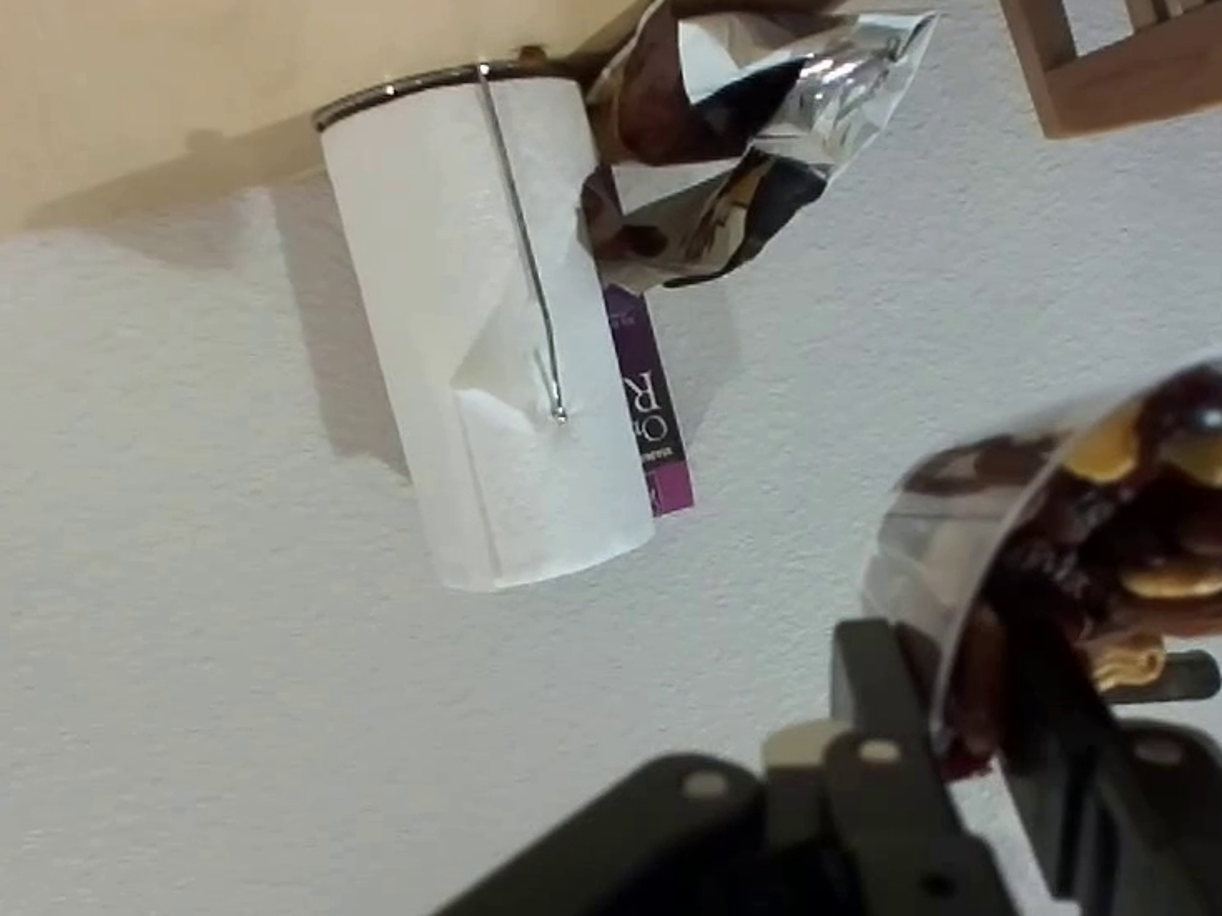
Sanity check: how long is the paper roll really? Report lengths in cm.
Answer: 28.5 cm
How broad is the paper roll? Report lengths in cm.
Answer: 13.9 cm
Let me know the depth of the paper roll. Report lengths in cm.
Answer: 73.9 cm
